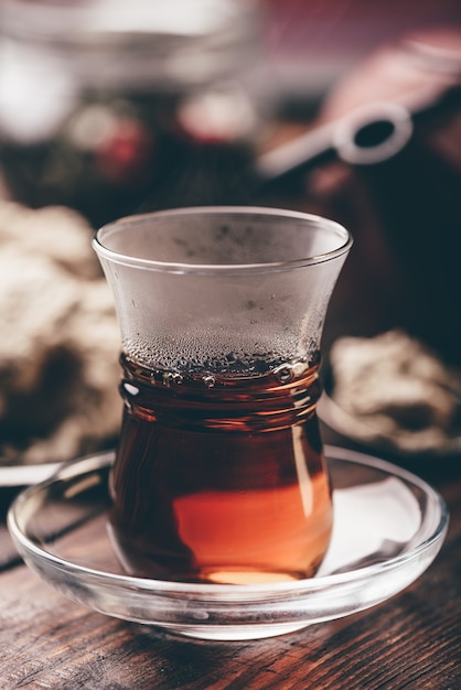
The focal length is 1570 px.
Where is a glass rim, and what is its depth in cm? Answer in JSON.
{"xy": [223, 266], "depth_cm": 36.3}
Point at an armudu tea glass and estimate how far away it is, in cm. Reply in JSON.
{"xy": [220, 392], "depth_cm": 37.8}
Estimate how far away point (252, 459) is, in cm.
38.3
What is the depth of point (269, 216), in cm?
41.0
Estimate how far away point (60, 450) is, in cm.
50.0
